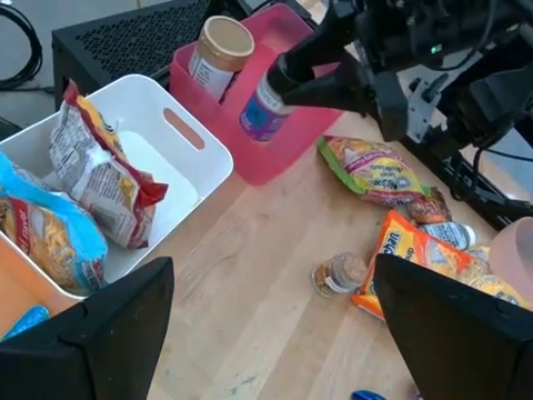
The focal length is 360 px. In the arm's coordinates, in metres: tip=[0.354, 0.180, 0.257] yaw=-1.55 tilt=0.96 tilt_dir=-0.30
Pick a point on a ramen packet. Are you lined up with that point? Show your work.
Ramen packet: at (41, 220)
Going straight down, the gripper lands at: (128, 366)
Offset right in the picture ≈ -0.085 m
Offset up in the picture ≈ 0.069 m
Picture right, in the arm's axes = (cos(yaw), sin(yaw)) = (cos(-1.55), sin(-1.55)) = (0.021, -1.000)
Picture up, in the arm's axes = (-sin(yaw), cos(yaw)) = (1.000, 0.021)
Move = offset right * picture right + offset up * picture up = -0.085 * (0.021, -1.000) + 0.069 * (1.000, 0.021) = (0.067, 0.086) m
New position = tip + move = (0.354, 0.180) + (0.067, 0.086) = (0.421, 0.266) m
Length of the move = sqrt(0.067^2 + 0.086^2) = 0.109 m
Lined up (within 0.02 m)? 0.109 >= 0.02, so no
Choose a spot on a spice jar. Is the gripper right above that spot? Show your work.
Spice jar: at (340, 272)
Going straight down, the gripper lands at: (128, 366)
Offset right in the picture ≈ 0.201 m
Offset up in the picture ≈ 0.097 m
Picture right, in the arm's axes = (cos(yaw), sin(yaw)) = (cos(-1.55), sin(-1.55)) = (0.021, -1.000)
Picture up, in the arm's axes = (-sin(yaw), cos(yaw)) = (1.000, 0.021)
Move = offset right * picture right + offset up * picture up = 0.201 * (0.021, -1.000) + 0.097 * (1.000, 0.021) = (0.101, -0.199) m
New position = tip + move = (0.354, 0.180) + (0.101, -0.199) = (0.455, -0.019) m
Length of the move = sqrt(0.101^2 + (-0.199)^2) = 0.223 m
Lined up (within 0.02 m)? 0.223 >= 0.02, so no
